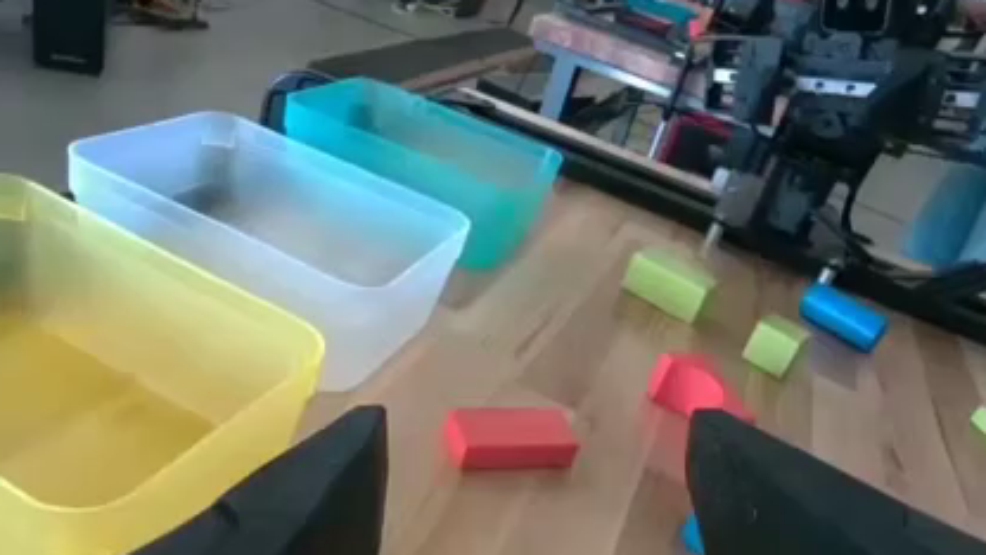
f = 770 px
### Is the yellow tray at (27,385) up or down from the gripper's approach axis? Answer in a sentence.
You'd move down.

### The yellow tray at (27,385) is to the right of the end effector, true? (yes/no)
no

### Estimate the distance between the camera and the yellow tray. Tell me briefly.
About 318 mm from the camera.

